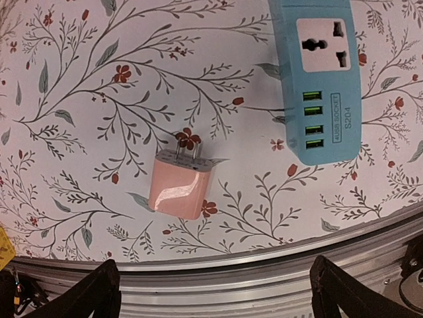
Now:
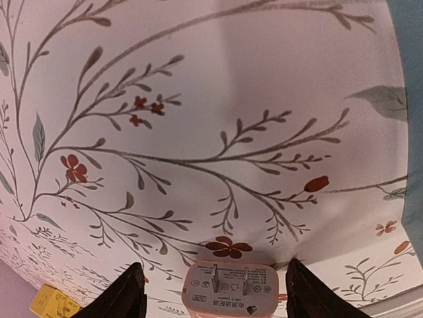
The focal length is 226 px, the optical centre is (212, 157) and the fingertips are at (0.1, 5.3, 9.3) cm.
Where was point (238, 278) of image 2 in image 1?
[189, 158]
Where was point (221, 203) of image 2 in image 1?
[193, 103]
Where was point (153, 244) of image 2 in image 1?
[142, 134]
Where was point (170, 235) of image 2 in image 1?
[157, 125]
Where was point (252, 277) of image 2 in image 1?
[197, 160]
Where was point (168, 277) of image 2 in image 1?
[137, 172]
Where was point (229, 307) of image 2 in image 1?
[182, 165]
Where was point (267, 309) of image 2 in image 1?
[204, 170]
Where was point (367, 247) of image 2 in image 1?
[267, 159]
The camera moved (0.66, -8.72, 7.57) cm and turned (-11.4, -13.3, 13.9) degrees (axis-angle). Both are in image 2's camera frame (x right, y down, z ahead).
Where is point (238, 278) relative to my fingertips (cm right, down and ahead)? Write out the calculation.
Match in image 1: (189, 158)
Lens distortion: too large to triangulate
Depth by eye ≈ 9.1 cm
Right of the camera ≈ 1.2 cm
Down from the camera ≈ 5.4 cm
From the fingertips = (right, down, depth) - fingertips = (1.2, 5.4, 9.1) - (0.1, 5.3, 9.3) = (1.1, 0.1, -0.2) cm
Between the fingers? yes
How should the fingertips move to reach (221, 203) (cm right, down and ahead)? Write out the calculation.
Match in image 1: (193, 103)
Lens distortion: small
Without the rotation = (193, 103) rotated by (11.4, 13.3, -13.9) degrees = (227, 53)
Parallax in y = 53 - 203 = -150 px
Pixels from centre = 53 - 157 = -104 px
Depth = (focal length × move down - pixels from centre × move ahead) / parallax = (226 × (-8.72) - (-104) × 7.57) / (-150) = (-1970.72 - (-787.28)) / (-150) = -1183.44 / (-150) = 7.9 cm
Right of the camera = (x - centre x) × depth / focal length = (221 - 212) × 7.9 / 226 = 0.3 cm
Down from the camera = (y - centre y) × depth / focal length = (203 - 157) × 7.9 / 226 = 1.6 cm
From the fingertips = (right, down, depth) - fingertips = (0.3, 1.6, 7.9) - (0.1, 5.3, 9.3) = (0.2, -3.7, -1.4) cm
Between the fingers? no
